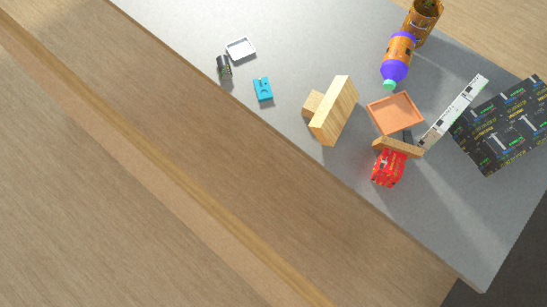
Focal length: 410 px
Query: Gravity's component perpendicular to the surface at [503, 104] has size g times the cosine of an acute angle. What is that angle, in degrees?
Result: Approximately 0°
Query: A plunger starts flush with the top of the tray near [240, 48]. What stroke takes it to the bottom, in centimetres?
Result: Approximately 0.9 cm
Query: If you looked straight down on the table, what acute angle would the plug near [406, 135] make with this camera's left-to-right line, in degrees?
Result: Approximately 89°
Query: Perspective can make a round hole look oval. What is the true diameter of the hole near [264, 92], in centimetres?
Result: Approximately 1.9 cm
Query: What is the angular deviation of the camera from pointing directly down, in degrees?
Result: Approximately 21°
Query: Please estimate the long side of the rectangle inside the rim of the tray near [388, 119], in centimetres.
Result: Approximately 10.3 cm
